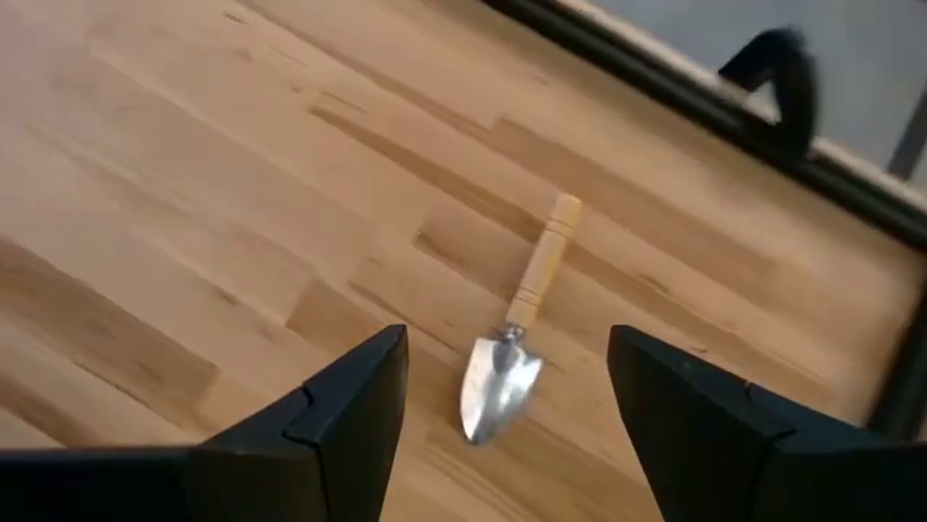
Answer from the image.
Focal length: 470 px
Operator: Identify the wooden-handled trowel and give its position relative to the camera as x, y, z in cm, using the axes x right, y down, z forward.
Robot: (1.9, 6.9, 30.3)
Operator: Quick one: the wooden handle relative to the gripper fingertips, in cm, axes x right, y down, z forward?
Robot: (5.3, -5.0, 21.4)
